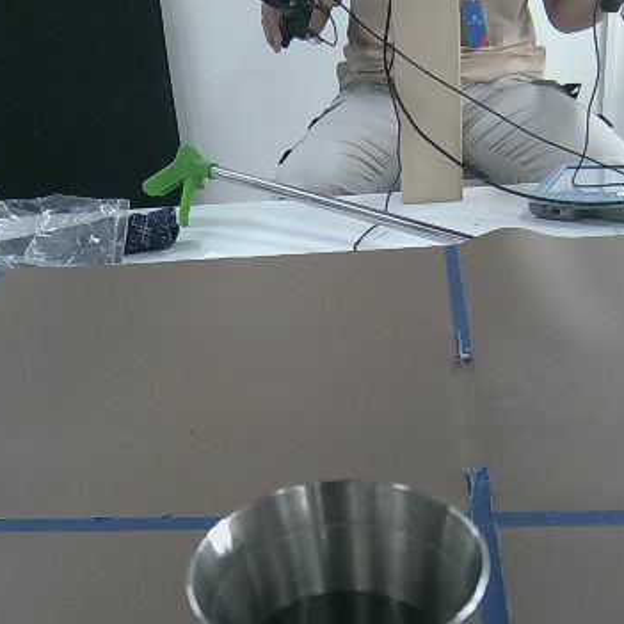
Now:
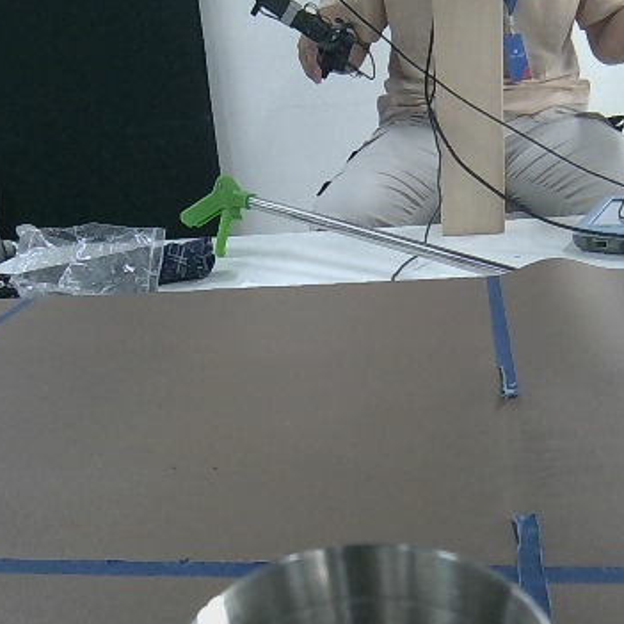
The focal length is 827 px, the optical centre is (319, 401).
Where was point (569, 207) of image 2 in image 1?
[525, 174]
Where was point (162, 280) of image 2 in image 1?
[127, 250]
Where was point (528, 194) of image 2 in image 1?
[486, 162]
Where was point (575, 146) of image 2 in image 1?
[530, 114]
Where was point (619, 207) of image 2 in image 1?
[573, 174]
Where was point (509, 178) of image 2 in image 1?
[466, 146]
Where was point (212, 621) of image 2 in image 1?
[219, 538]
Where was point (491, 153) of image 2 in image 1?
[448, 121]
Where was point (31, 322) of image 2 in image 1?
[2, 295]
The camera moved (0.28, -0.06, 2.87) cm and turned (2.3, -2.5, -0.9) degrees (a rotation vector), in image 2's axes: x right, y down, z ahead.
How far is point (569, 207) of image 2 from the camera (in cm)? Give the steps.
Match in image 1: (525, 174)
Lens distortion: small
Corrected for the turn = (525, 174) rotated by (-2.3, 2.5, 0.9) degrees = (565, 210)
Shift in x = 565 - 569 = -4 px, too small to triangulate
Estimated depth: about 145.5 cm
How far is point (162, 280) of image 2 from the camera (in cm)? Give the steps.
Match in image 1: (127, 250)
Lens distortion: small
Corrected for the turn = (127, 250) rotated by (-2.3, 2.5, 0.9) degrees = (168, 283)
Shift in x = 168 - 162 = 6 px, too small to triangulate
Estimated depth: about 113.9 cm
